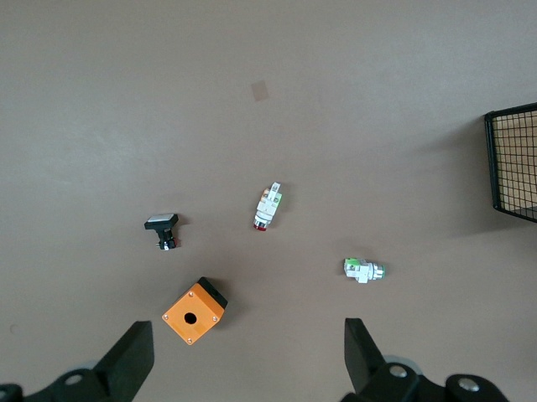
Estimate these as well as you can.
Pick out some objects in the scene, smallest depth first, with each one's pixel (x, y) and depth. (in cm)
- black wire mesh basket: [511, 132]; 48.6 cm
- white pneumatic fitting: [268, 205]; 53.1 cm
- white pneumatic fitting: [362, 270]; 53.5 cm
- orange box: [201, 307]; 54.8 cm

